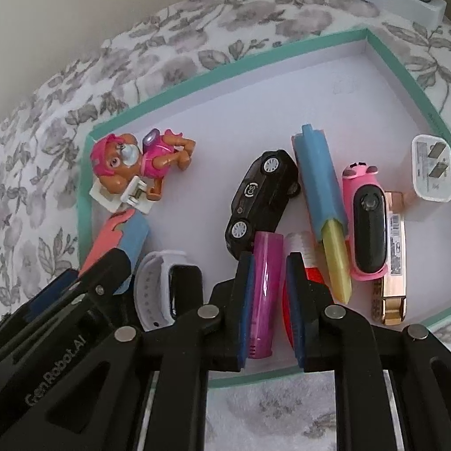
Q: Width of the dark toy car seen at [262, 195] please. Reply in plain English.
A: Side to side, the width of the dark toy car seen at [262, 195] is about 3.4 cm.
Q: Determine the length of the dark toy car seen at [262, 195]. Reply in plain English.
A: The true length of the dark toy car seen at [262, 195], not its pixel size, is 7.0 cm.
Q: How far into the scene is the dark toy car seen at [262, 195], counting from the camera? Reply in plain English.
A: The dark toy car seen at [262, 195] has a depth from the camera of 16.3 cm.
